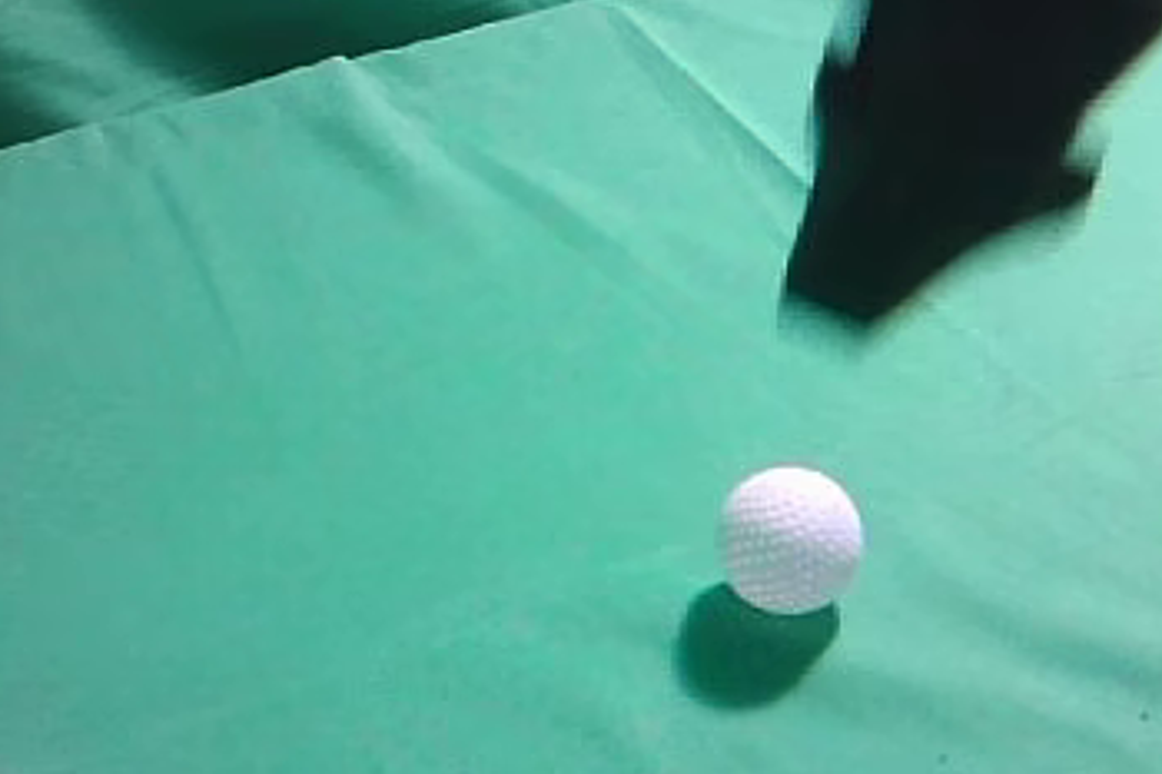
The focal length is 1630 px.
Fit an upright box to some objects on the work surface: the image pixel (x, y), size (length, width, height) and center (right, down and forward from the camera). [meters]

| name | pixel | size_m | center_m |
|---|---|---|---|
| white ball | [791, 543] | [0.035, 0.030, 0.038] | [0.057, 0.048, 0.443] |

